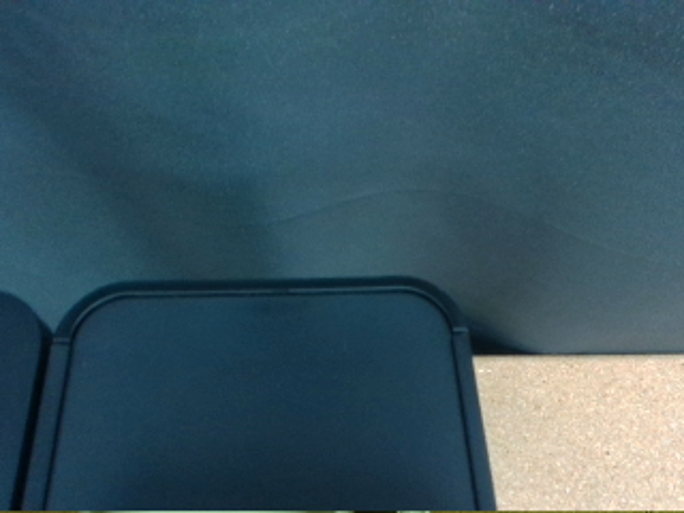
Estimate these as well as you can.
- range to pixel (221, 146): 290 millimeters.
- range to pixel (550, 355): 527 millimeters.
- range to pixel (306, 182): 323 millimeters.
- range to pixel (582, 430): 498 millimeters.
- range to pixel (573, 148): 292 millimeters.
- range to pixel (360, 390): 184 millimeters.
